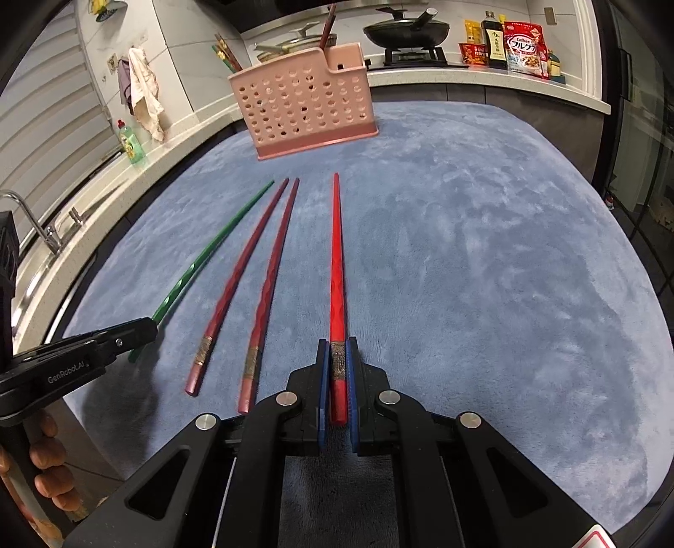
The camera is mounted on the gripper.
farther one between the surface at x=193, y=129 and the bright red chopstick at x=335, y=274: surface at x=193, y=129
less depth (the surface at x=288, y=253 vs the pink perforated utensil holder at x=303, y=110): surface at x=288, y=253
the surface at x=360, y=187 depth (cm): 23.2
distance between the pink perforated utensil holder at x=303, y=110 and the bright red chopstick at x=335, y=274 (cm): 26.8
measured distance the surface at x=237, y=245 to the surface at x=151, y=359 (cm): 12.2
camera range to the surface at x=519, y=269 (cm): 13.9
